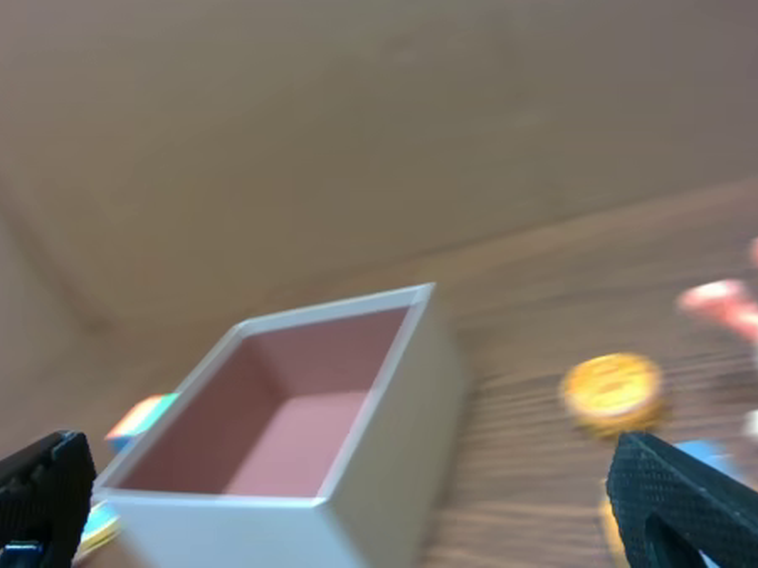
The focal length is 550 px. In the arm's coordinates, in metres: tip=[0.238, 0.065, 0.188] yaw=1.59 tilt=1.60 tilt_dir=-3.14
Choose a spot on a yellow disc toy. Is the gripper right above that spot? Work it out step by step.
Yellow disc toy: at (612, 385)
Going straight down, the gripper lands: below the image
Offset right in the image ≈ 0.095 m
Offset up in the image ≈ 0.201 m
Image right, in the arm's axes = (cos(yaw), sin(yaw)) = (cos(1.59), sin(1.59)) = (-0.019, 1.000)
Image up, in the arm's axes = (-sin(yaw), cos(yaw)) = (-1.000, -0.019)
Move = offset right * image right + offset up * image up = 0.095 * (-0.019, 1.000) + 0.201 * (-1.000, -0.019) = (-0.203, 0.091) m
New position = tip + move = (0.238, 0.065) + (-0.203, 0.091) = (0.035, 0.156) m
Length of the move = sqrt((-0.203)^2 + 0.091^2) = 0.222 m
Lined up (within 0.02 m)? 0.222 >= 0.02, so no
